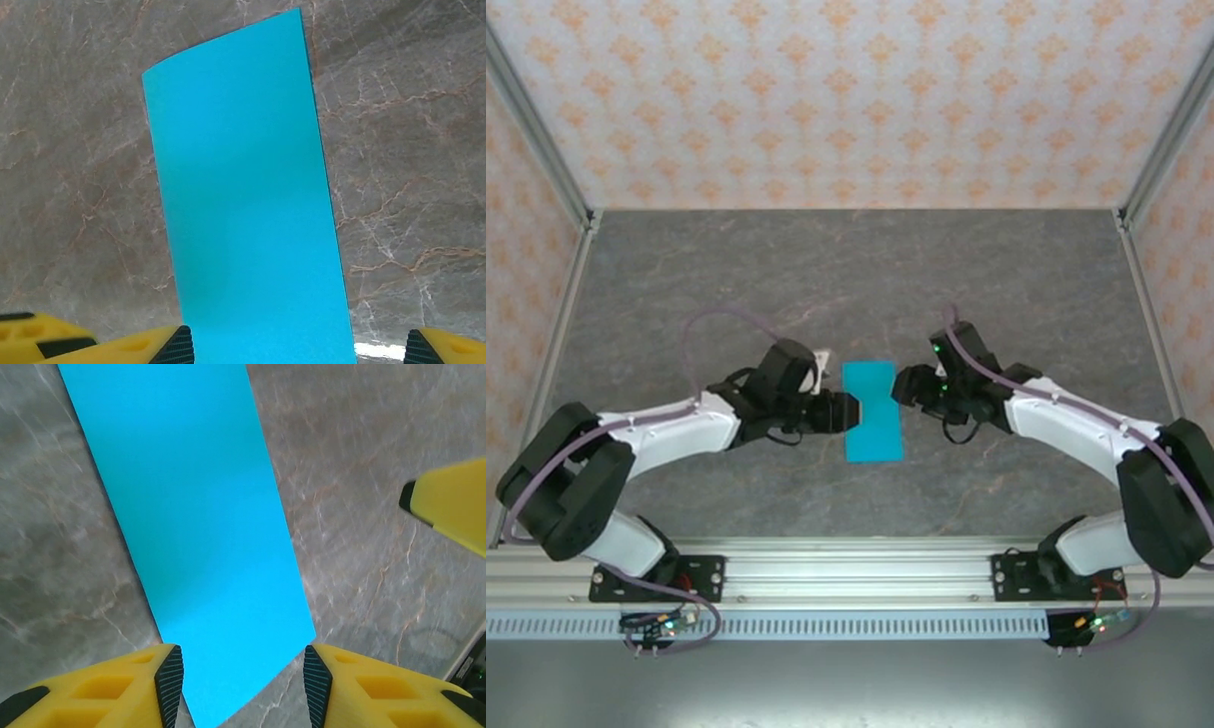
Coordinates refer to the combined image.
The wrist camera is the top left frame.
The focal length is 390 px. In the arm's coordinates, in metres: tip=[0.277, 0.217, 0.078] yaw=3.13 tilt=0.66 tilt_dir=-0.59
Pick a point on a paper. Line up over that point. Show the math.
Paper: pixel (249, 241)
Spot straight below the gripper: (391, 275)
Gap right in the picture ≈ -0.066 m
Gap up in the picture ≈ 0.006 m
Picture right, in the arm's axes = (cos(yaw), sin(yaw)) = (cos(3.13), sin(3.13)) = (-1.000, 0.012)
Picture up, in the arm's axes = (-sin(yaw), cos(yaw)) = (-0.012, -1.000)
Move = gap right · picture right + gap up · picture up = -0.066 · (-1.000, 0.012) + 0.006 · (-0.012, -1.000) = (0.066, -0.007) m
New position = tip + move = (0.277, 0.217) + (0.066, -0.007) = (0.343, 0.210) m
Length of the move = √(0.066² + (-0.007)²) = 0.066 m
Lined up already (within 0.02 m)? 0.066 ≥ 0.02, so no
